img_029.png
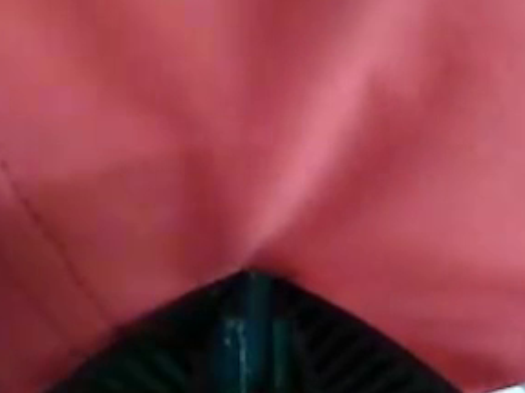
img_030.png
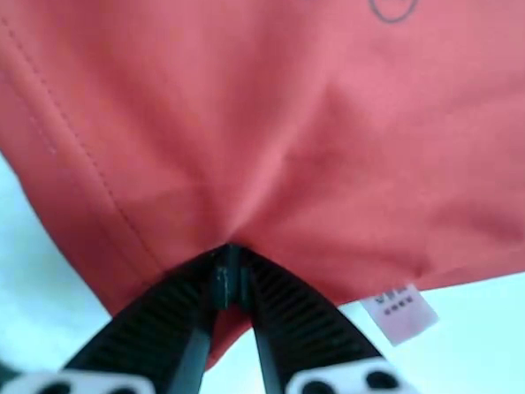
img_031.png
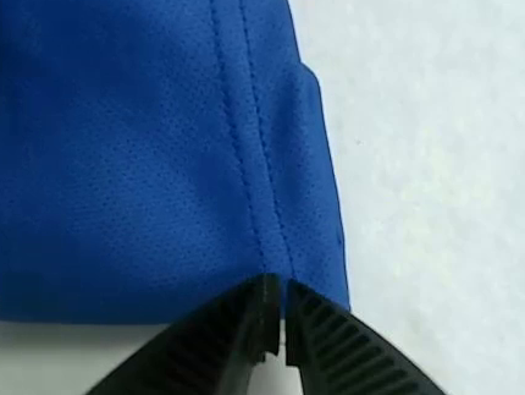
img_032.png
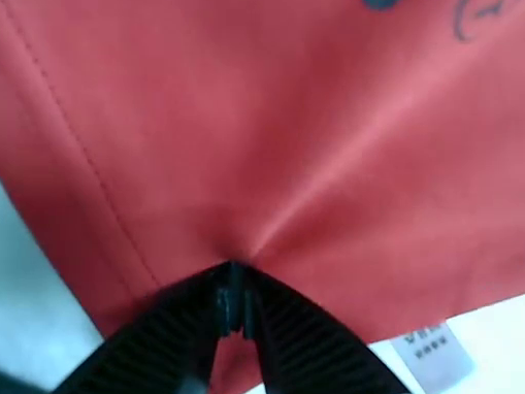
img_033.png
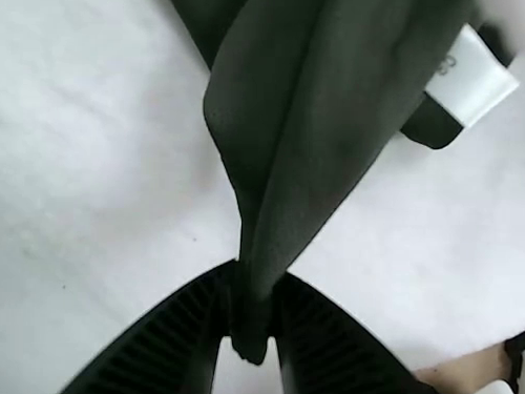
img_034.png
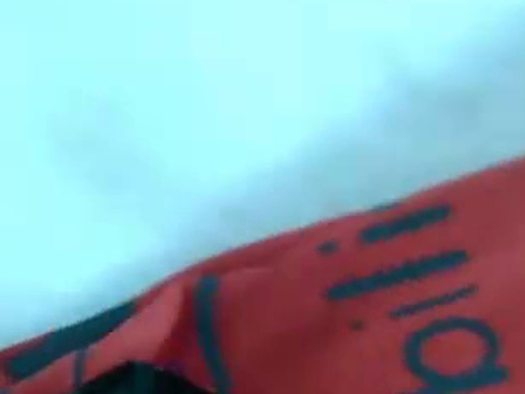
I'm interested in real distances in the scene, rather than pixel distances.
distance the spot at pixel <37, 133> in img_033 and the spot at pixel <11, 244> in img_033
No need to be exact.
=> roughly 5 cm
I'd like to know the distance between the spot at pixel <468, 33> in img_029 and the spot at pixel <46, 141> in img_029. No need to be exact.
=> roughly 6 cm
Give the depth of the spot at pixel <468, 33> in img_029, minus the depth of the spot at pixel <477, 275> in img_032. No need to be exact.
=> -3 cm
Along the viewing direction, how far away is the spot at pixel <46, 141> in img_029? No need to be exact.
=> roughly 11 cm
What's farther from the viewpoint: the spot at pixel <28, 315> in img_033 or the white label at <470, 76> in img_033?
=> the spot at pixel <28, 315> in img_033
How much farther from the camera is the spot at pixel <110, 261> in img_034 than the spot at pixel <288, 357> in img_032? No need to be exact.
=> 3 cm
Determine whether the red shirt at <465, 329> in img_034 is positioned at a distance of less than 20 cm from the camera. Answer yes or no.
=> yes
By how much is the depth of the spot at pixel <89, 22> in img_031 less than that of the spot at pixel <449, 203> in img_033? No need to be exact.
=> 3 cm
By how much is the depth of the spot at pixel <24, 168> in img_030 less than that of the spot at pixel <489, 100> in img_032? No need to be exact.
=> 2 cm
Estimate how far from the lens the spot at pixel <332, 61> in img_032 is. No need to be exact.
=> roughly 11 cm
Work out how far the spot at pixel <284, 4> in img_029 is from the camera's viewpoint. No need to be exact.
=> roughly 11 cm
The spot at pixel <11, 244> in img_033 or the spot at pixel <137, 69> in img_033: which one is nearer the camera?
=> the spot at pixel <137, 69> in img_033
